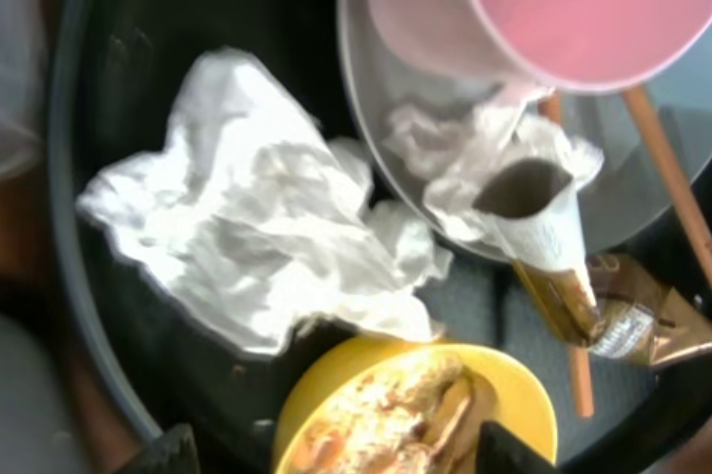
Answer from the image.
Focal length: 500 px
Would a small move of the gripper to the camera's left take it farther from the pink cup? Yes.
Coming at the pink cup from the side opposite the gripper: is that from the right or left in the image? Right.
